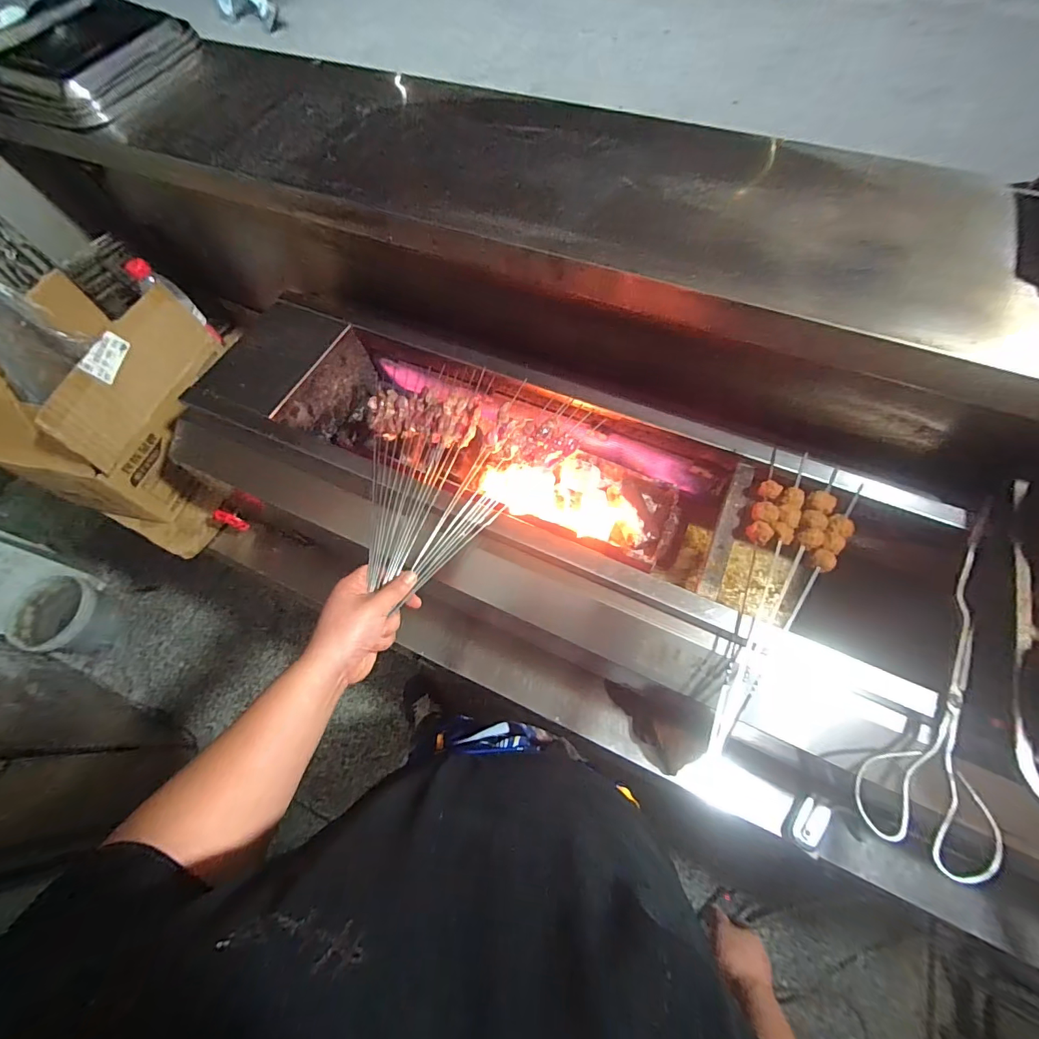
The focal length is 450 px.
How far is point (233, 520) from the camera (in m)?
0.72
